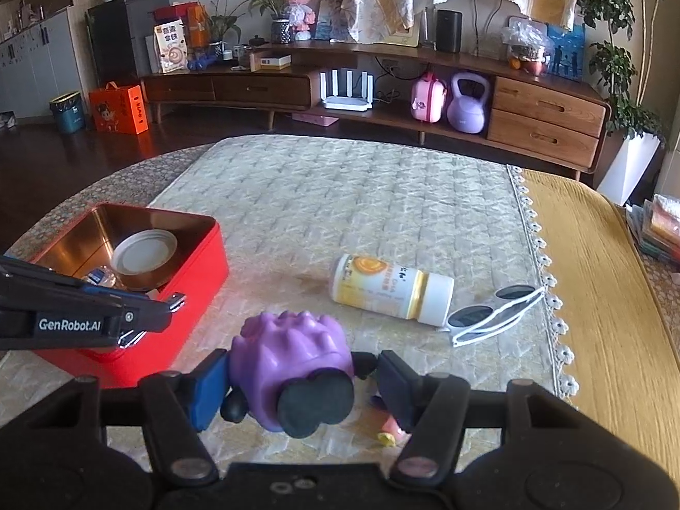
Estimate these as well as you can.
If the items were numbered upward starting from the bottom of the picture, which of the round lid @ x=438, y=286 or the purple spiky toy @ x=289, y=363 gets the larger number?
=> the round lid
For an observer way out past the round lid @ x=438, y=286 and the purple spiky toy @ x=289, y=363, facing the camera, which would be the foreground object, the purple spiky toy @ x=289, y=363 or the round lid @ x=438, y=286?
=> the round lid
Knock the purple spiky toy @ x=289, y=363 into the round lid @ x=438, y=286: which way does the round lid @ x=438, y=286 go on camera, left or right?
=> right
If the arm on the image's right takes whichever of the two is further right, which does it take, the round lid @ x=438, y=286 or the purple spiky toy @ x=289, y=363?
=> the round lid
Of the statements the purple spiky toy @ x=289, y=363 is nearer or the round lid @ x=438, y=286 is nearer, regarding closeness to the lens, which one is an error?
=> the round lid is nearer
